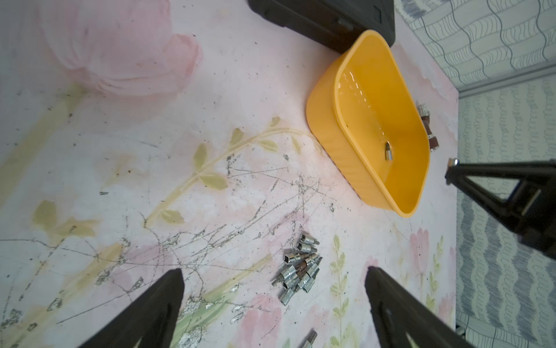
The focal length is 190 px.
### Estimate the distance from the camera to the surface at <43, 170>. In cm, please. Just the number.
14

### Need depth of the surface at <175, 30> from the camera. In cm, please. Just the number.
19

### Give me the range from the camera to the surface at <501, 261>. In cm, please. Just the number.
57

